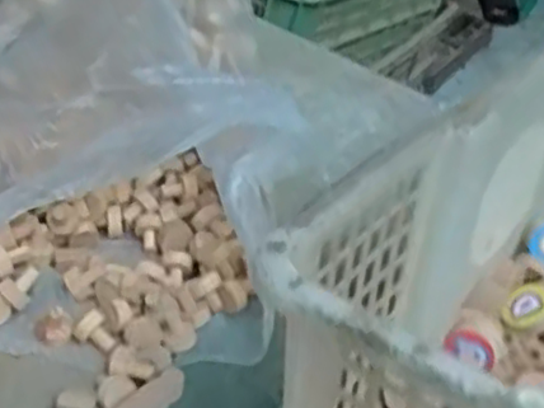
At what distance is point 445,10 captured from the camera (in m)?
1.733

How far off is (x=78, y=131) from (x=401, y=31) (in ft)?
3.970

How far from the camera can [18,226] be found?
0.471m

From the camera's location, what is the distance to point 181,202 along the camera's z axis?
52.7 centimetres

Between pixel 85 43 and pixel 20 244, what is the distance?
12.0 centimetres

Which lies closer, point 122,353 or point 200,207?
point 122,353

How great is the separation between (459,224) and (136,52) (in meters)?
0.195

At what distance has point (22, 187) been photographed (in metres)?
0.430

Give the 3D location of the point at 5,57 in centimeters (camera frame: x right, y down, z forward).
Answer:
(-15.9, -8.8, 49.0)

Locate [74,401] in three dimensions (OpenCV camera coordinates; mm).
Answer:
(-100, 100, 411)

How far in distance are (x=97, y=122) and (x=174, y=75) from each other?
5.1cm

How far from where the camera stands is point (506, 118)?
424mm

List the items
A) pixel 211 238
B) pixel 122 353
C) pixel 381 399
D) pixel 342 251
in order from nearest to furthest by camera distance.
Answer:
pixel 381 399, pixel 342 251, pixel 122 353, pixel 211 238

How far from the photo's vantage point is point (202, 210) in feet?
1.695

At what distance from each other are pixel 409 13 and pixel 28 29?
1.178 m

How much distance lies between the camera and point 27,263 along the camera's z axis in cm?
46.4

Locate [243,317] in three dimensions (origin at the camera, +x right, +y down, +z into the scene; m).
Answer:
(-0.017, 0.065, 0.481)

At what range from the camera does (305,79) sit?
2.351 feet

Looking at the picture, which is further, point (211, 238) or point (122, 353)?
point (211, 238)

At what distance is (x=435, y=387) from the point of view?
258 mm

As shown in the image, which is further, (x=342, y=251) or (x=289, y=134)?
(x=289, y=134)

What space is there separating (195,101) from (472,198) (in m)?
0.155

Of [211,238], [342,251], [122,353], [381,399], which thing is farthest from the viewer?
[211,238]
